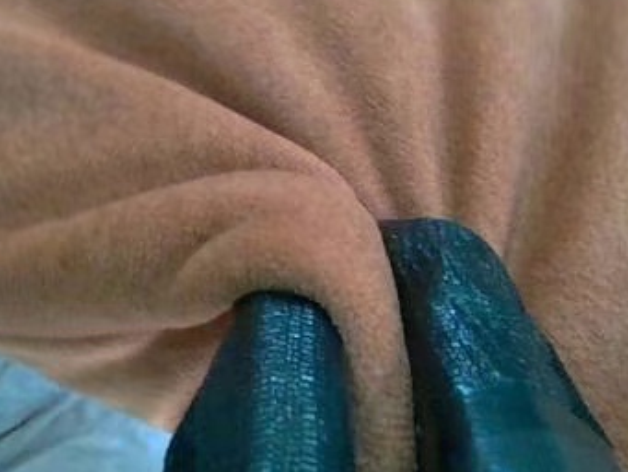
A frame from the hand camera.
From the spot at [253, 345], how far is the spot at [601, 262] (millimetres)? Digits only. 51
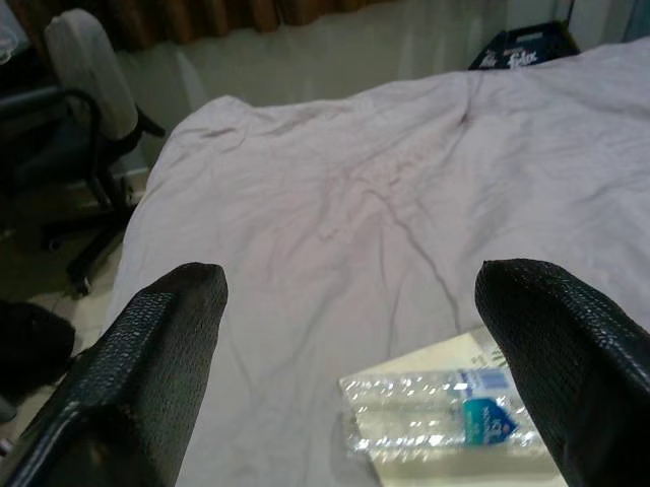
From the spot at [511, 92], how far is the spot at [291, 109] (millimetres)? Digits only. 485
